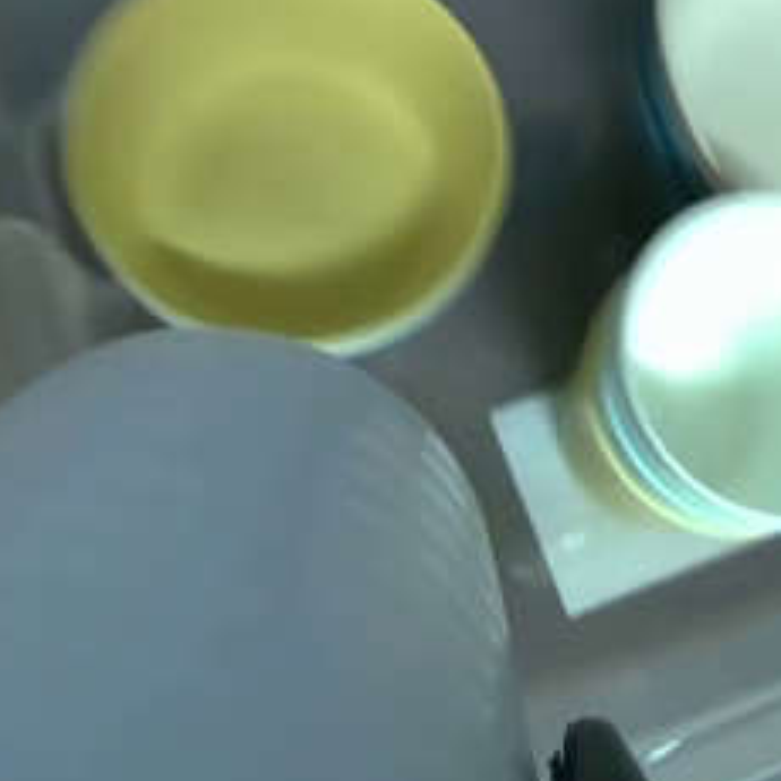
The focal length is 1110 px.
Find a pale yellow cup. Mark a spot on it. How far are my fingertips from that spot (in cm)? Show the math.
Where the fingertips would meet: pixel (499, 776), depth ~ 9.5 cm
Pale yellow cup: pixel (286, 130), depth ~ 34.8 cm
Ahead = object depth - fingertip depth = 34.8 - 9.5 = 25.3 cm
Right of the fingertips ~ -7.0 cm
Down from the fingertips ~ -11.4 cm
Total distance = sqrt(ahead**2 + right**2 + down**2) = sqrt(25.3**2 + (-7.0)**2 + (-11.4)**2) = 28.6 cm
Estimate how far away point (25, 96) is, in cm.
36.7
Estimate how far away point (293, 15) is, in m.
0.34
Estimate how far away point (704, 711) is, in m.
0.36
